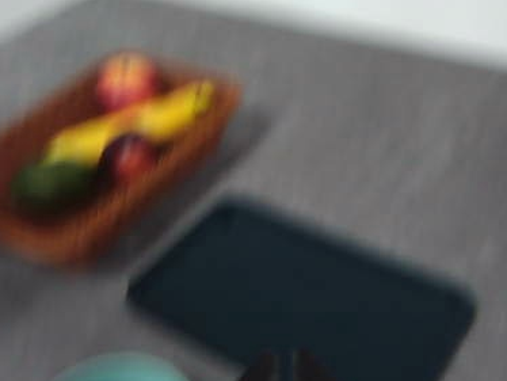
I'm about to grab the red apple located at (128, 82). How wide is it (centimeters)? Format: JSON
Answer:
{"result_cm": 7.1}
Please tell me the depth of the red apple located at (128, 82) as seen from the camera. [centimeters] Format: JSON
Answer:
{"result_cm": 68.7}
